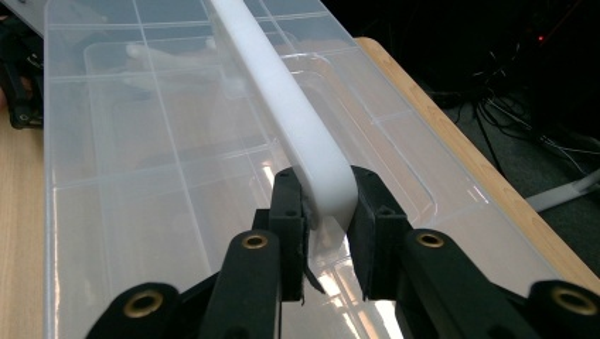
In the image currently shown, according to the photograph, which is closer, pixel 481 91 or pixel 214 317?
pixel 214 317

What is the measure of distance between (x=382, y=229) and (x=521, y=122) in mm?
1896

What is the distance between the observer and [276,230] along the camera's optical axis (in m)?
0.077

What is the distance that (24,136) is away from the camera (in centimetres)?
32.8

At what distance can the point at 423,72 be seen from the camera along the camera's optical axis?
1.585 m

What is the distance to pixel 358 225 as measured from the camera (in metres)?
0.087

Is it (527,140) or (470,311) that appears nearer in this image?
(470,311)

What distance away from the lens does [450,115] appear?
61.05 inches

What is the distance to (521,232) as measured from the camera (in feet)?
1.181

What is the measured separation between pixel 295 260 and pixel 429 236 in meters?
0.033

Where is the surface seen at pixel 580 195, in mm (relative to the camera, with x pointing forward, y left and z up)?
(1352, -1246, -116)

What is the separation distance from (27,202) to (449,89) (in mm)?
1663

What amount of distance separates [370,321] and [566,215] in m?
1.460

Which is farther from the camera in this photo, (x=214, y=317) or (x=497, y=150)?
(x=497, y=150)

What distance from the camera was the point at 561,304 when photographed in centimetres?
5.2

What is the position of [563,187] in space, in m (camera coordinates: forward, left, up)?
(1.337, -1.159, -0.078)

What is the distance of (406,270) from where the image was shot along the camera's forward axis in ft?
0.225

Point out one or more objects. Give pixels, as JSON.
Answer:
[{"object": "lid", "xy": [140, 177]}, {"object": "white handle", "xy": [283, 105]}]
